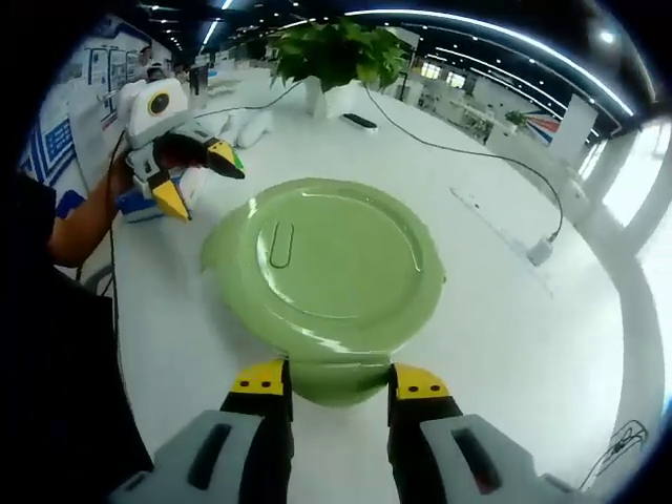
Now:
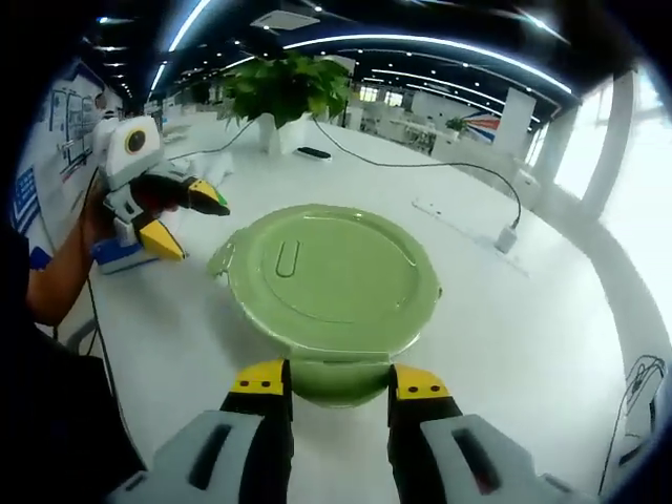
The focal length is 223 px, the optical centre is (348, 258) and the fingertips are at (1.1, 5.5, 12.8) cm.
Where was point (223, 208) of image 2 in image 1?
[238, 171]
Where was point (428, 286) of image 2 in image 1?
[433, 280]
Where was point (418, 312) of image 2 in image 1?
[419, 309]
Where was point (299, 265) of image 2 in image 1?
[295, 250]
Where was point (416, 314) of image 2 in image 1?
[417, 312]
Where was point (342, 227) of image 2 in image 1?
[348, 207]
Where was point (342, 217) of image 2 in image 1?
[353, 196]
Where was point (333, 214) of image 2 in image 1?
[344, 192]
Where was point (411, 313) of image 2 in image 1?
[411, 310]
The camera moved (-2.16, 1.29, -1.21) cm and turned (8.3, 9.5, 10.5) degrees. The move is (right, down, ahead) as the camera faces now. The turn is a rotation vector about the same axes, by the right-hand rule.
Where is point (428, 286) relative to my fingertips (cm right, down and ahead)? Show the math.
Match in image 1: (433, 280)
Lens distortion: small
With the camera's turn undone = (433, 280) rotated by (-8.3, -9.5, -10.5) degrees = (400, 299)
Disparity in x = 400 − 428 = -28 px
Pixels from centre = 400 − 348 = 52 px
Depth = (focal length × move right − pixels from centre × move ahead) / disparity = (223 × (-2.16) − 52 × (-1.21)) / (-28) = (-481.68 − (-62.92)) / (-28) = -418.76 / (-28) = 15.0 cm
Right of the camera ≈ 5.7 cm
Down from the camera ≈ 1.9 cm
Offset = (right, down, depth) − fingertips = (5.7, 1.9, 15.0) − (1.1, 5.5, 12.8) = (4.6, -3.6, 2.2) cm
Would the fingertips close on that exact spot? no
